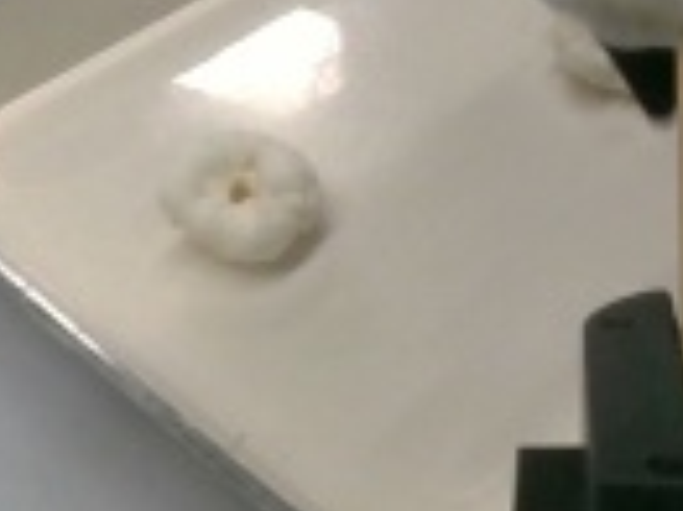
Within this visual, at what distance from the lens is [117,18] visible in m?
0.234

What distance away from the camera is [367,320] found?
0.589 feet

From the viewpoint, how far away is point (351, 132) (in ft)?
0.692

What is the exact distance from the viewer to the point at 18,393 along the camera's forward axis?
181mm

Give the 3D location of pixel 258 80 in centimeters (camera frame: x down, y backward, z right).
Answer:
(-3.3, -22.4, -1.4)

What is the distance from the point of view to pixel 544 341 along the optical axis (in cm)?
17.2

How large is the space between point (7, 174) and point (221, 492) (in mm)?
79

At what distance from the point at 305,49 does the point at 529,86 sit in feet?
0.148

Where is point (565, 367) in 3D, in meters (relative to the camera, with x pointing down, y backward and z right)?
(0.017, -0.168, 0.034)

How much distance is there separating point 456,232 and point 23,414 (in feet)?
0.236

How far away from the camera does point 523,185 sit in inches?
7.72

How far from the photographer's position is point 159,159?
21.2 centimetres

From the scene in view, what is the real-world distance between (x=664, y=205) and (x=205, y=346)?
3.10 inches

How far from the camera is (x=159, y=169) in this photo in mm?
210

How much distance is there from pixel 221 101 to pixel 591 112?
0.069m

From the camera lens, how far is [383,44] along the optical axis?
0.747 feet

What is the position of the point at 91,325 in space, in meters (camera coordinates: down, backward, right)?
(0.011, -0.186, -0.037)
